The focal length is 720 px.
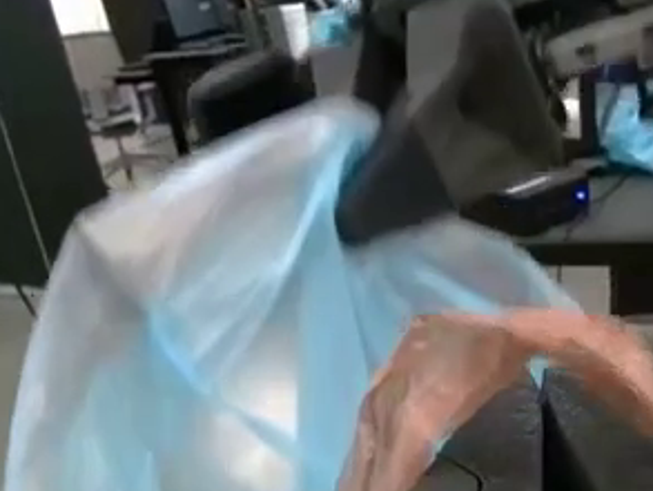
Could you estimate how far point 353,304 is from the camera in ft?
0.56

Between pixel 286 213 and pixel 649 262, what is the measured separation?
751mm

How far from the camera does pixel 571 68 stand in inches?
8.03

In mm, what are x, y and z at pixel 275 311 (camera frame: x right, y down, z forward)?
(-10, 15, 165)

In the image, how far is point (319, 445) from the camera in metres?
0.16

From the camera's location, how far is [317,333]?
0.17m

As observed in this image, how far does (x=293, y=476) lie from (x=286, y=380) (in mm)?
21

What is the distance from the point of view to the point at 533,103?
20.0 cm

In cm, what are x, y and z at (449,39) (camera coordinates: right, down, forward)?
(3.4, -5.6, 19.7)

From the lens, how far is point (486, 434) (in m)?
0.08

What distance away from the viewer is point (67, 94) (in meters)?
3.37

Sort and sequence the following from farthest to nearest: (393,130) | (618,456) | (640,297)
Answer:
(640,297) > (393,130) > (618,456)

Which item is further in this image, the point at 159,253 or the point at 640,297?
the point at 640,297

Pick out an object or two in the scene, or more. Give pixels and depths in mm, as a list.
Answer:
- bag (210,371): 162 mm

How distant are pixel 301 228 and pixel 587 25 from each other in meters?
0.11

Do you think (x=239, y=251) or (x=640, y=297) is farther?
(x=640, y=297)

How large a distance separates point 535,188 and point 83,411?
790mm

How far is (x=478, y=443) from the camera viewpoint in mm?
75
